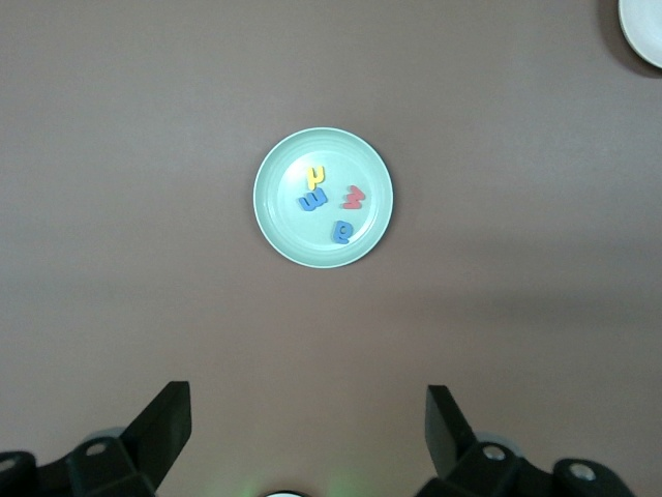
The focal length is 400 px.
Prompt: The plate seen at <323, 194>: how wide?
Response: I'd estimate 19.9 centimeters.

